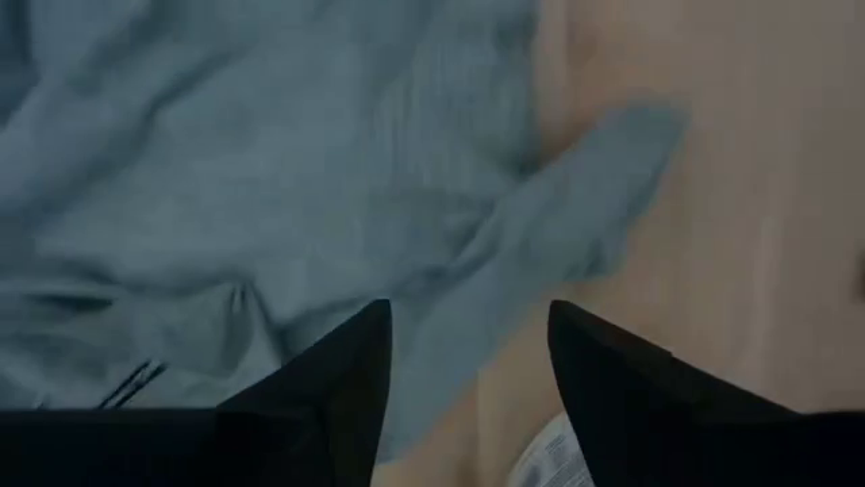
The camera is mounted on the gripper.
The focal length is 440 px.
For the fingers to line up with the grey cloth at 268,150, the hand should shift 9.3 centimetres left.
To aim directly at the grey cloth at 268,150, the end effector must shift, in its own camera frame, up.
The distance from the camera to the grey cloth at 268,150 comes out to 21.4 centimetres.
